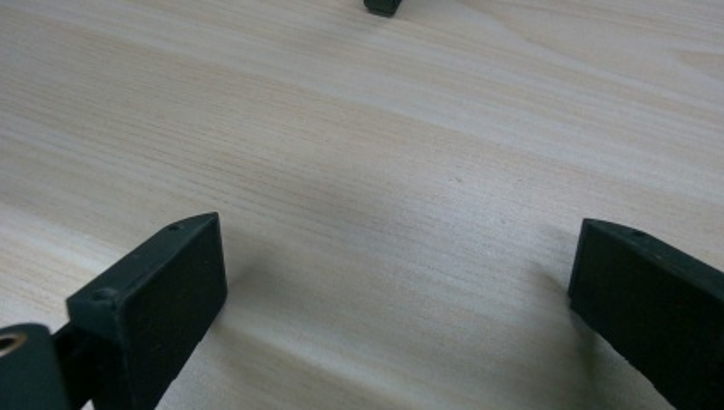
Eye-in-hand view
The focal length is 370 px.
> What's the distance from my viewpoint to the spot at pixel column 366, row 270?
Estimated at 10.2 cm.
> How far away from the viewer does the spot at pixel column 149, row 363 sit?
Its depth is about 6.1 cm.
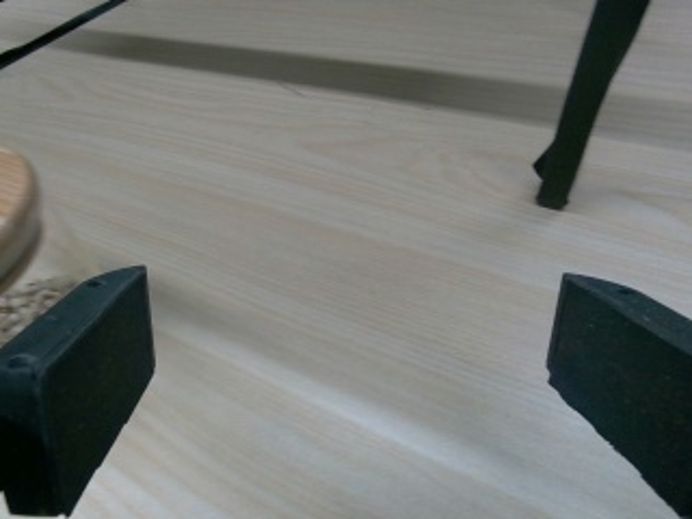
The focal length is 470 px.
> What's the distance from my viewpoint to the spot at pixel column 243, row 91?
Estimated at 31.7 cm.
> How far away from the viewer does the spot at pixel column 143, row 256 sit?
Its depth is about 21.8 cm.
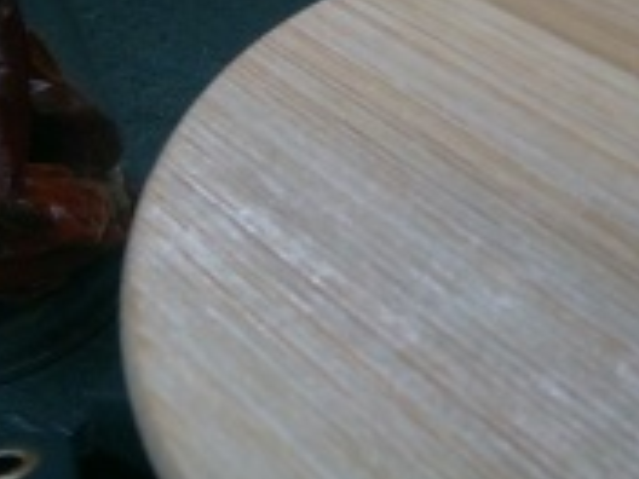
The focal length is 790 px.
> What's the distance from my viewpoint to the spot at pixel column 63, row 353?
Estimated at 15.6 cm.
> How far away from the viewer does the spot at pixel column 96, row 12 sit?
Its depth is about 22.9 cm.
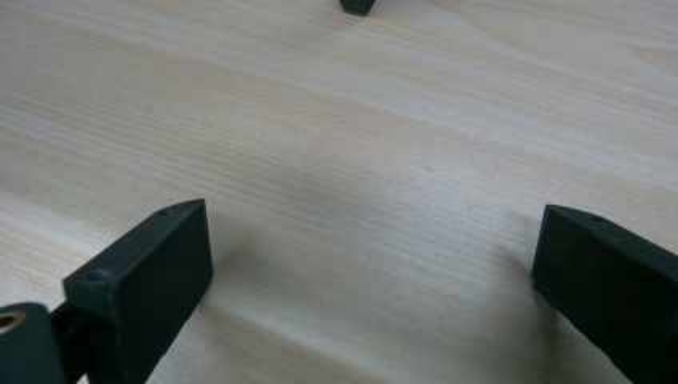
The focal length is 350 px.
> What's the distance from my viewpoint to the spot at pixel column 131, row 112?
Estimated at 12.6 cm.
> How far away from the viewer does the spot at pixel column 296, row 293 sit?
Its depth is about 9.7 cm.
